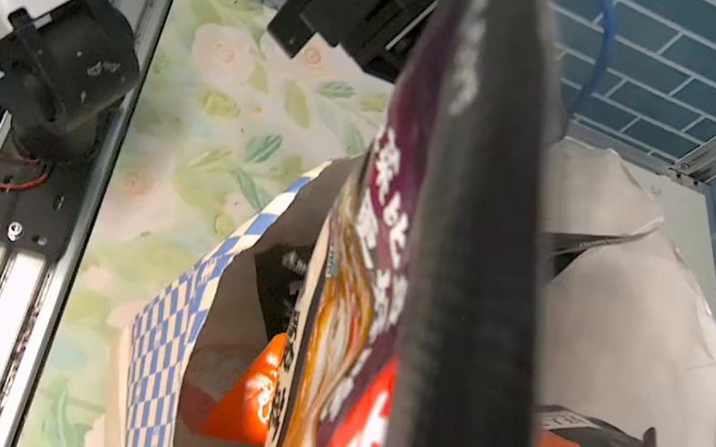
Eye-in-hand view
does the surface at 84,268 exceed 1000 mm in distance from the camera no
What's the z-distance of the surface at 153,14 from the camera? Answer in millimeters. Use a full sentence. The surface at 153,14 appears at a camera distance of 601 mm.
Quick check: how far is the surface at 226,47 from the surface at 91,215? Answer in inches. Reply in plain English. Straight-line distance, the surface at 226,47 to the surface at 91,215: 8.8 in.
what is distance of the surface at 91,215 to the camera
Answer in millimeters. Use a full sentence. Seen from the camera, the surface at 91,215 lies at a depth of 501 mm.
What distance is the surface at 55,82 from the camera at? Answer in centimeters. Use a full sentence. The surface at 55,82 appears at a camera distance of 37.8 cm.
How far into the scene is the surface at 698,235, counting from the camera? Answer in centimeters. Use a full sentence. The estimated depth of the surface at 698,235 from the camera is 81.5 cm.
